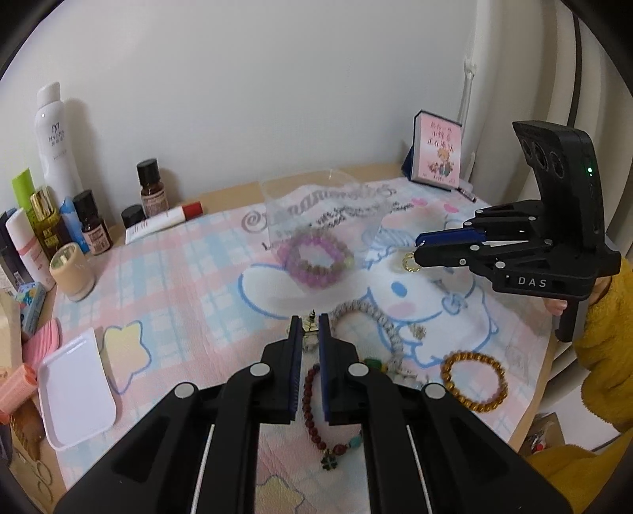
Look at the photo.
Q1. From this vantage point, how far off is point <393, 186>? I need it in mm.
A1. 416

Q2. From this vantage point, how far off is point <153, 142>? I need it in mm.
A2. 257

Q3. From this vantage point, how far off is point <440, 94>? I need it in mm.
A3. 494

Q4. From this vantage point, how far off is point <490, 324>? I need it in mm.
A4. 202

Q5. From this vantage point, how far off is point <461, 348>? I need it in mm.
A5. 180

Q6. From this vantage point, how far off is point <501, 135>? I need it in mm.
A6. 466

